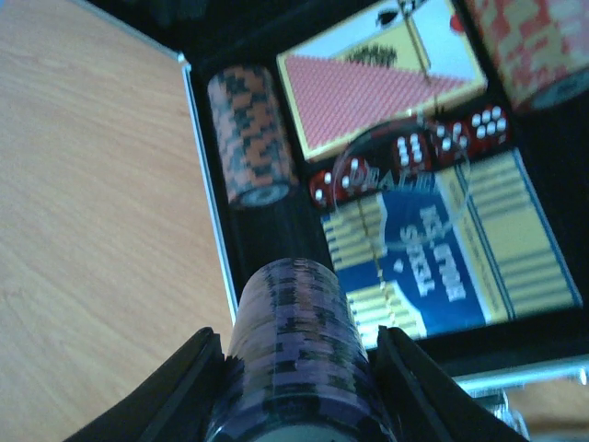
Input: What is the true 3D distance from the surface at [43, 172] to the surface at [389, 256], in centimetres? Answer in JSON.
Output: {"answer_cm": 31}
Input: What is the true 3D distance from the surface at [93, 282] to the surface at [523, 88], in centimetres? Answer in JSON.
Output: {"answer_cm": 29}
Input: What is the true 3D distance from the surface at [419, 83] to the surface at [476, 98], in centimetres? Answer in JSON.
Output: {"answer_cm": 3}
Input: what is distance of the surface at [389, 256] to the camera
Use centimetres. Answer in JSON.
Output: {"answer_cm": 16}
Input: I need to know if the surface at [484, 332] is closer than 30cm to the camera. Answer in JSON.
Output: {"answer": true}
